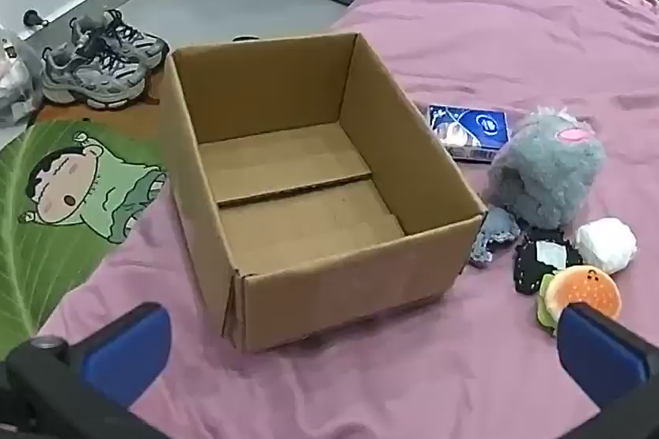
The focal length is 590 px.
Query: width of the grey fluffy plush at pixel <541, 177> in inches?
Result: 2.9 inches
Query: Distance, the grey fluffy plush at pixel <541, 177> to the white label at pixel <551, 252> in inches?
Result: 2.3 inches
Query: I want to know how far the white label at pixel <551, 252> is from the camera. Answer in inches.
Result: 17.1 inches
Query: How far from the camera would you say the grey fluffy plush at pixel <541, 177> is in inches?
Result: 16.8 inches
